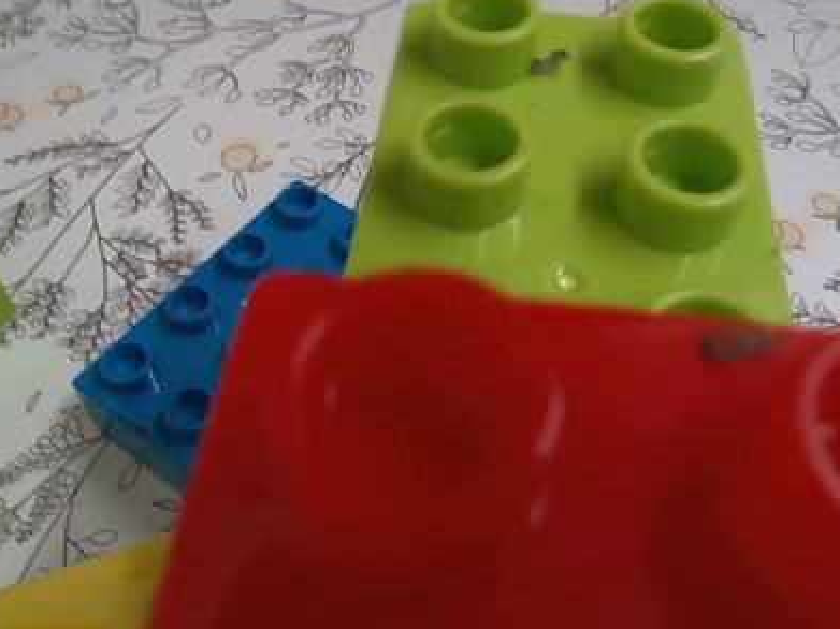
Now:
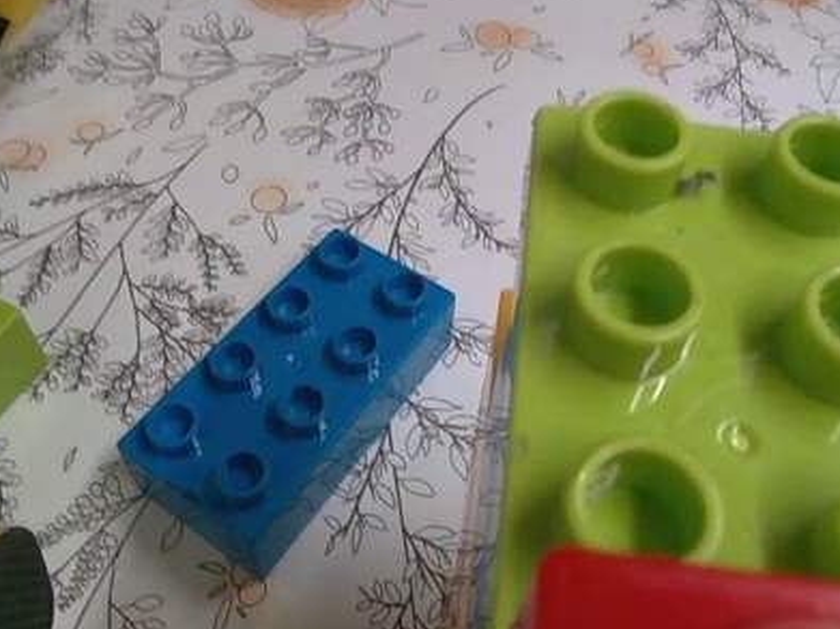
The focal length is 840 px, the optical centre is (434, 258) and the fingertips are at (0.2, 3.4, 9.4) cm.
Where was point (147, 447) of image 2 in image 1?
[101, 384]
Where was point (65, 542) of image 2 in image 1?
[25, 479]
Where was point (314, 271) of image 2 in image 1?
[273, 220]
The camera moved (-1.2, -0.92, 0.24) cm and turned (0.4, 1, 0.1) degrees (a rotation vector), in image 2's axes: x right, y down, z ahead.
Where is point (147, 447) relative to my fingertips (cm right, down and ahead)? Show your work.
Same point in image 1: (101, 384)
Lens distortion: small
With the camera's turn undone = (101, 384) rotated by (-0.4, -1, -0.1) degrees = (84, 392)
Shift in x = 84 - 147 = -63 px
Pixels from centre = 84 - 434 = -350 px
Depth = (focal length * move right - pixels from centre * move ahead) / shift = (840 * (-1.2) - (-350) * 0.24) / (-63) = (-1008 - (-84)) / (-63) = -924 / (-63) = 14.7 cm
Right of the camera = (x - centre x) * depth / focal length = (147 - 434) * 14.7 / 840 = -5.0 cm
Down from the camera = (y - centre y) * depth / focal length = (447 - 258) * 14.7 / 840 = 3.3 cm
From the fingertips = (right, down, depth) - fingertips = (-5.0, 3.3, 14.7) - (0.2, 3.4, 9.4) = (-5.2, -0.1, 5.3) cm
Would the fingertips close on that exact spot? no
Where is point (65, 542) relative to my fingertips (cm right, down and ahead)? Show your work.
Same point in image 1: (25, 479)
Lens distortion: small
With the camera's turn undone = (25, 479) rotated by (-0.4, -1, -0.1) degrees = (6, 488)
Shift in x = 6 - 65 = -59 px
Pixels from centre = 6 - 434 = -428 px
Depth = (focal length * move right - pixels from centre * move ahead) / shift = (840 * (-1.2) - (-428) * 0.24) / (-59) = (-1008 - (-102.72)) / (-59) = -905.28 / (-59) = 15.3 cm
Right of the camera = (x - centre x) * depth / focal length = (65 - 434) * 15.3 / 840 = -6.7 cm
Down from the camera = (y - centre y) * depth / focal length = (542 - 258) * 15.3 / 840 = 5.2 cm
From the fingertips = (right, down, depth) - fingertips = (-6.7, 5.2, 15.3) - (0.2, 3.4, 9.4) = (-6.9, 1.8, 5.9) cm
Would the fingertips close on that exact spot? no
